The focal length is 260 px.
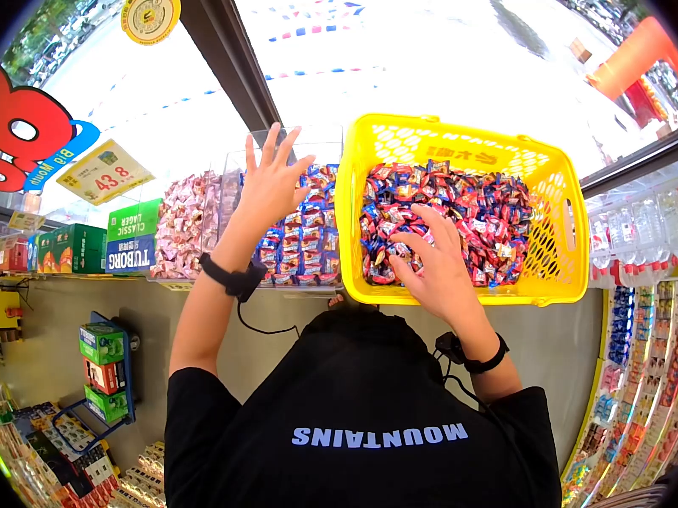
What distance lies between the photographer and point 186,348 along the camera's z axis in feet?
0.986

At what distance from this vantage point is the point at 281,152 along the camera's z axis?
37.4 centimetres

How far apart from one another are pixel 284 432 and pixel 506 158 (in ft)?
1.951

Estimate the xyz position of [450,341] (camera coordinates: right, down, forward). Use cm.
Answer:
(17.6, 13.7, 36.7)

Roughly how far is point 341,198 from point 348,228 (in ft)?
0.144

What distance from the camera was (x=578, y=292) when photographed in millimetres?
330

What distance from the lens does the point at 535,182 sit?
0.464 m

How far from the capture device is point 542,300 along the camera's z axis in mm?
321

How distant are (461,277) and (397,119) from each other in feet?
0.905

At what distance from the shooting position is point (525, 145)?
0.365 m

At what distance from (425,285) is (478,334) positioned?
0.331ft

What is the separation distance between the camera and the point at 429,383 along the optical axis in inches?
11.28

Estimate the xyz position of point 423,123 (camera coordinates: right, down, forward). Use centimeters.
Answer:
(14.1, -22.2, 38.3)

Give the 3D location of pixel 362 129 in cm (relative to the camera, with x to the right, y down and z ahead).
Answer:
(3.8, -20.7, 39.6)

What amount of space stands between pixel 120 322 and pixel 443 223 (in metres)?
2.599

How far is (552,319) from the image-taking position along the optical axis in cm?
133.1

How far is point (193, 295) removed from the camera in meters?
0.320
